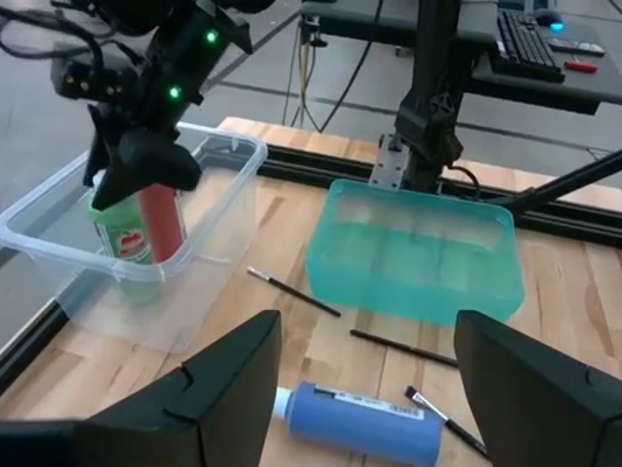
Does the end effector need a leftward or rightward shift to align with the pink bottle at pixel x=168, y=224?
left

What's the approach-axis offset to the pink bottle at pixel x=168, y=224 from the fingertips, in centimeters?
37.8

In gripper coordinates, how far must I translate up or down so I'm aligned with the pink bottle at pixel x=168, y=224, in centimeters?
8.6 down

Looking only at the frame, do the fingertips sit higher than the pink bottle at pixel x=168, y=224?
no

